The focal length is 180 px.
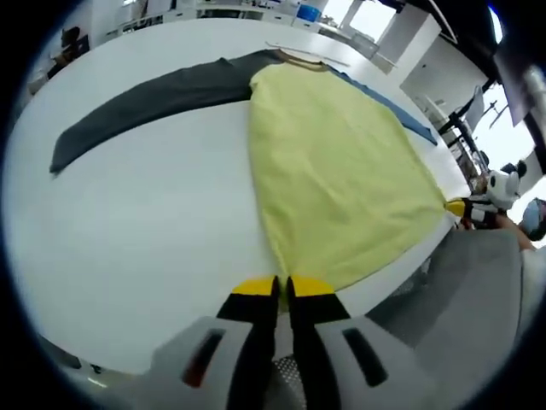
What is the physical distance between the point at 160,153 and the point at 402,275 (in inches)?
11.22

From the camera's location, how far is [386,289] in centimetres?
14.5

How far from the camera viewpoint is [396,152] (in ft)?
0.858

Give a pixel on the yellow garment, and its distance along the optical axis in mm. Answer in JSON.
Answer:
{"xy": [333, 171], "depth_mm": 186}

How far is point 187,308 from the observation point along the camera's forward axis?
9.6cm

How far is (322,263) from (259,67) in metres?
0.320

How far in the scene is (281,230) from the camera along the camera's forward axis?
0.141 metres

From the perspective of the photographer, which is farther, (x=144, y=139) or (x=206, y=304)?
(x=144, y=139)

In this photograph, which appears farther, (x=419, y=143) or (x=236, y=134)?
(x=419, y=143)

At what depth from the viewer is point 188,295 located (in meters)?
0.100

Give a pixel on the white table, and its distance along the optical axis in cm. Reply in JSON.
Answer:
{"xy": [145, 222], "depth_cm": 11.1}

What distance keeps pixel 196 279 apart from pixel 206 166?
0.096 m

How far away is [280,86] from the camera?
23.1 cm

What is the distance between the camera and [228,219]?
134mm

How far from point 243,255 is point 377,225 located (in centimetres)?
14.1

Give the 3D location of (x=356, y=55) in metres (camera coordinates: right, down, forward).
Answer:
(0.404, -0.770, 0.671)

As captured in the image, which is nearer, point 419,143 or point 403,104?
point 419,143

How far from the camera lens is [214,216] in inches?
5.19

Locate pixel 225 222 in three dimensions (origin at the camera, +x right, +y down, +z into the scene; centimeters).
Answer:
(-4.2, 1.8, 13.2)
